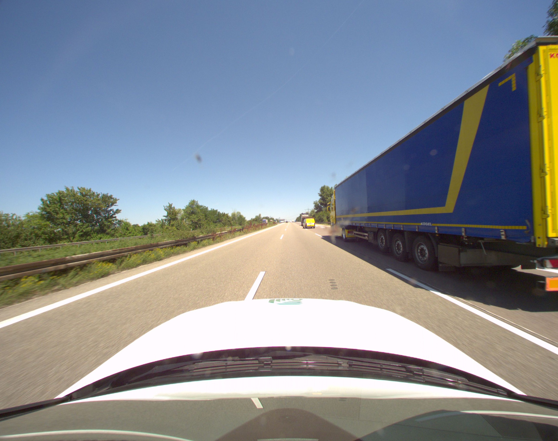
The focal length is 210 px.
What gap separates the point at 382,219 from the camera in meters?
8.29

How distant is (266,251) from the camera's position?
10560 mm

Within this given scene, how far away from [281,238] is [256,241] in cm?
314

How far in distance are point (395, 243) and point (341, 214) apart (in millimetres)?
7401

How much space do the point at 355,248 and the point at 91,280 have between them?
33.8 ft

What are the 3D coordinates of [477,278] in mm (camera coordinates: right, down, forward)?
(4025, 1208, 4312)

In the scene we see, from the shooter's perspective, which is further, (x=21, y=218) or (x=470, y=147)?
(x=21, y=218)

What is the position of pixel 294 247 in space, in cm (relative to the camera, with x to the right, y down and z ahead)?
(66, 157, 1176)

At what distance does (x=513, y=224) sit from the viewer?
11.3 ft

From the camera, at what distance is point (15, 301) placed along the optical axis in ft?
14.8

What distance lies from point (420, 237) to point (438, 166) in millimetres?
2000

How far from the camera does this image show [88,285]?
550cm

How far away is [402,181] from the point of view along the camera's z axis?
6786 millimetres

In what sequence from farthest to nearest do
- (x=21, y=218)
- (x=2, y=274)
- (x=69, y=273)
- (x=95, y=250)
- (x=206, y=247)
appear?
1. (x=21, y=218)
2. (x=206, y=247)
3. (x=95, y=250)
4. (x=69, y=273)
5. (x=2, y=274)

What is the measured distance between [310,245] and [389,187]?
574 centimetres

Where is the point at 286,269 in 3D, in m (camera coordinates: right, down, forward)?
(0.11, 1.53, 6.38)

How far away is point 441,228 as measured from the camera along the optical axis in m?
5.01

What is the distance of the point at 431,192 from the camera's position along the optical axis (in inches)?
212

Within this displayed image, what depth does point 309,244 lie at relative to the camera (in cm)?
1319

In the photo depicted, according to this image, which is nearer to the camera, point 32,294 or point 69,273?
point 32,294

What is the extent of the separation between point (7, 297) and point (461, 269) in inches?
390

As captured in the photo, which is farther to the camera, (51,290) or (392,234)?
(392,234)

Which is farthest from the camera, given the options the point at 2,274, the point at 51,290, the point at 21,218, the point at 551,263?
the point at 21,218
